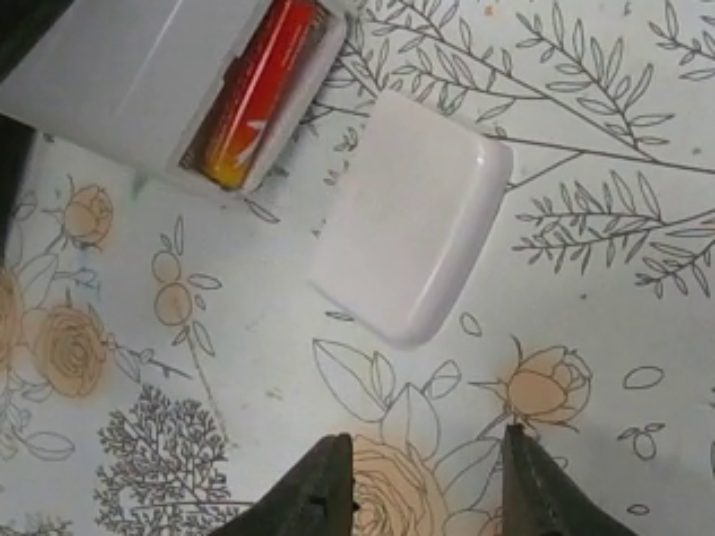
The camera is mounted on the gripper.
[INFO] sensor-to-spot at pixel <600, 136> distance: 179mm
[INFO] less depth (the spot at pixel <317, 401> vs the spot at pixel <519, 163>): the spot at pixel <519, 163>
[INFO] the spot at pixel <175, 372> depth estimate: 241mm
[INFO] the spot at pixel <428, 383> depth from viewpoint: 201mm
